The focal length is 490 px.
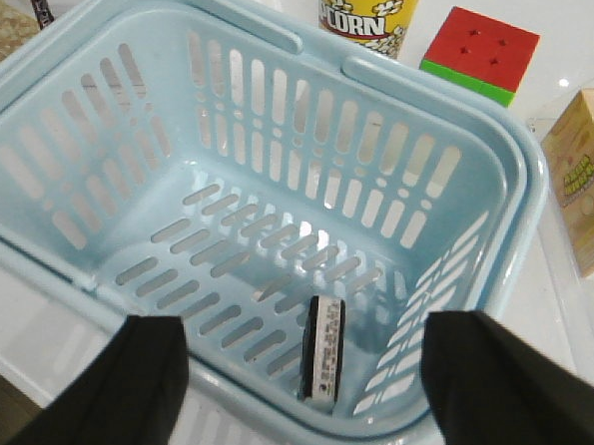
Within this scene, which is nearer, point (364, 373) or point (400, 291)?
point (364, 373)

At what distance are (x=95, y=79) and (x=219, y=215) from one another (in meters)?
0.16

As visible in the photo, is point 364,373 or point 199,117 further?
point 199,117

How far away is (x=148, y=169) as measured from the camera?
1.457ft

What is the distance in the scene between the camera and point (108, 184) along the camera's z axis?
40.5 cm

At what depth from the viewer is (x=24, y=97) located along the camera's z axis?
0.992ft

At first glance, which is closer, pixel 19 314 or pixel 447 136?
pixel 447 136

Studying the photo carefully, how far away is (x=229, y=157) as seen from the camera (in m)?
0.46

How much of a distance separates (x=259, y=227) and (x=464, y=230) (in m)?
0.19

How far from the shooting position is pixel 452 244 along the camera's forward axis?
345 mm

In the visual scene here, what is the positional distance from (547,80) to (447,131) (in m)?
0.34

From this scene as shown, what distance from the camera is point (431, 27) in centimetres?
60.9

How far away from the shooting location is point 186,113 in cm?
43.5

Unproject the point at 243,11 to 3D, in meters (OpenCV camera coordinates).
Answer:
(-0.036, -0.142, 0.331)

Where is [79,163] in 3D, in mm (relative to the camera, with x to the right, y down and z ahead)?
(-162, -44, 367)

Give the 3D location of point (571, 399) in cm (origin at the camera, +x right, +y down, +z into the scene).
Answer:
(4.2, 2.7, 7.6)

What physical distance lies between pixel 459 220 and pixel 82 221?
29.0 centimetres

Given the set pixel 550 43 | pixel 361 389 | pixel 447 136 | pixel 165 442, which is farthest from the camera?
pixel 550 43

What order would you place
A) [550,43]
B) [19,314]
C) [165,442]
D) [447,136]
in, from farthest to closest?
[550,43], [19,314], [447,136], [165,442]

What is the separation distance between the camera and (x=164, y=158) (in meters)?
0.46

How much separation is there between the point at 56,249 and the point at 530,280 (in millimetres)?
401

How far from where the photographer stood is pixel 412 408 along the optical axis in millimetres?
210

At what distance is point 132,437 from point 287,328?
33.5 centimetres
